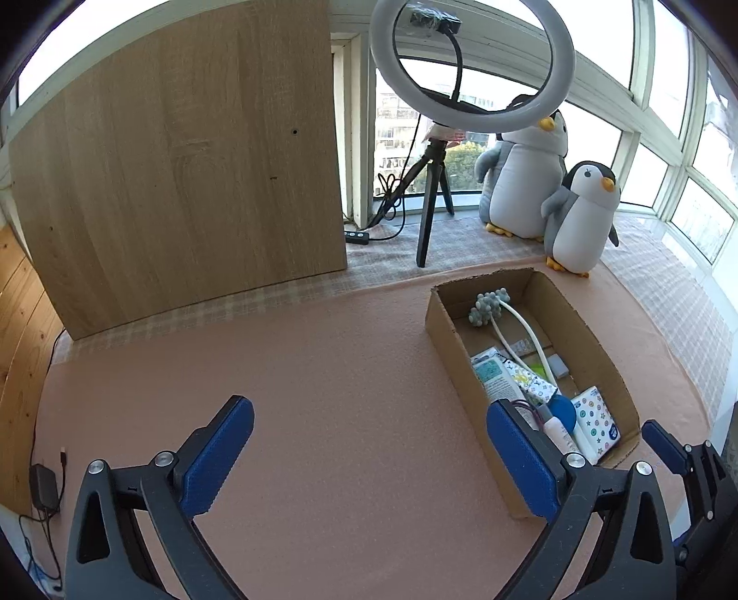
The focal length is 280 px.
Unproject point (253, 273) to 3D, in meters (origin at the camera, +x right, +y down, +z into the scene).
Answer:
(-0.162, -0.055, 0.380)

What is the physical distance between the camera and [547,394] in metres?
0.237

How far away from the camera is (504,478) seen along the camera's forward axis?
0.206 meters

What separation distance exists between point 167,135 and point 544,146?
0.599 metres

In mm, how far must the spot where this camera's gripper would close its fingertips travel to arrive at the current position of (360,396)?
169

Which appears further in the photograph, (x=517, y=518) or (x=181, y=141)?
(x=181, y=141)

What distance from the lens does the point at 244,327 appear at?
13.88 inches

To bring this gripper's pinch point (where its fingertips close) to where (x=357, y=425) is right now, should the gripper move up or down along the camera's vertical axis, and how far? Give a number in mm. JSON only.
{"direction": "down", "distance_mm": 79}

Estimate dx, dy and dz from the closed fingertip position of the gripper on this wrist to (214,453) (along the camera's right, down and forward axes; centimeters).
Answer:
(-4.8, 1.1, -5.8)

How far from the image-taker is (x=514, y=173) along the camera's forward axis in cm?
43.4

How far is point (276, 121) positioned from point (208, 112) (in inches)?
3.51

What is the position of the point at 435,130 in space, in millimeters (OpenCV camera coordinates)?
(100, -266, 346)

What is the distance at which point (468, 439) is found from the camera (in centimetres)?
25.2

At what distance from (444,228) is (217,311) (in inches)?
16.66

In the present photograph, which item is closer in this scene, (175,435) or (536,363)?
(175,435)

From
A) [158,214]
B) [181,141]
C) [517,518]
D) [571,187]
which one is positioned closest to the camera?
[517,518]

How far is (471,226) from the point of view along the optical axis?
52.3 cm

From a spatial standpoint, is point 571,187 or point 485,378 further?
point 571,187

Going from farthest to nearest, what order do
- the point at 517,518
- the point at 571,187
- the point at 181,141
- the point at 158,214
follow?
the point at 571,187, the point at 158,214, the point at 181,141, the point at 517,518

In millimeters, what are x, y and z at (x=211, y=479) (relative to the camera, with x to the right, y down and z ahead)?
(-49, 52, 67)

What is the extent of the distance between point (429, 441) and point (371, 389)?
0.270 ft

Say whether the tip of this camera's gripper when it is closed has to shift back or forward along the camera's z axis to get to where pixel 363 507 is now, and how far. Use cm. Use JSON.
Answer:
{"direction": "forward", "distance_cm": 8.0}

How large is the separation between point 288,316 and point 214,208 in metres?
0.177

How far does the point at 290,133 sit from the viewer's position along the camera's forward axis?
27.6 cm

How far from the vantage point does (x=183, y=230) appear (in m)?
0.316

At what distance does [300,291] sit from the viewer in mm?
396

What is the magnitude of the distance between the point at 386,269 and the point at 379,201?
187mm
